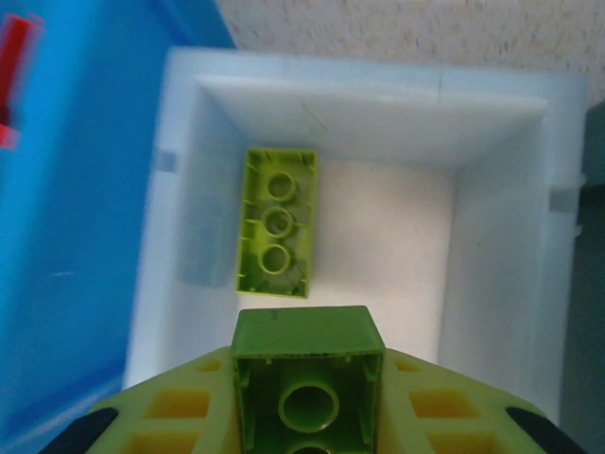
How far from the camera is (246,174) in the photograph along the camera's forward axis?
16.0cm

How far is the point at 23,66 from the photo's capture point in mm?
179

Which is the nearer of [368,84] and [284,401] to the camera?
[284,401]

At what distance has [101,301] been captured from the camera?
11.4 cm

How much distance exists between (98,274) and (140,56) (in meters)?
0.063

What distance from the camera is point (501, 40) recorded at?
18.0 cm

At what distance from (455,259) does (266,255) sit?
0.085 m

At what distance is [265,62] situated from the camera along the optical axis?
109 mm

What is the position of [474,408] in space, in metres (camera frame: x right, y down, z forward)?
(0.031, 0.033, 0.067)

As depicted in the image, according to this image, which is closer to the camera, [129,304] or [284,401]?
[284,401]

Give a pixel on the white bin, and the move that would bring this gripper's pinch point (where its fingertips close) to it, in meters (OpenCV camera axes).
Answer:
(378, 110), offset (0.022, -0.073, 0.024)

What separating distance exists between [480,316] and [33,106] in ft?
0.482

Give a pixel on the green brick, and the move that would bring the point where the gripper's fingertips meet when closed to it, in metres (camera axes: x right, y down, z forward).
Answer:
[307,340], offset (-0.001, -0.013, -0.020)

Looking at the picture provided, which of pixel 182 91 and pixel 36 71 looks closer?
pixel 36 71

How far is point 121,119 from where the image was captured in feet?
0.327

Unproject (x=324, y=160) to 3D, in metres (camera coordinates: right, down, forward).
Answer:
(0.010, -0.035, 0.182)

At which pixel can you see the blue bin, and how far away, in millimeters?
(76, 208), 92 millimeters

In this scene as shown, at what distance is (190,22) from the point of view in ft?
0.390

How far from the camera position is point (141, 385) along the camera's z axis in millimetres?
71
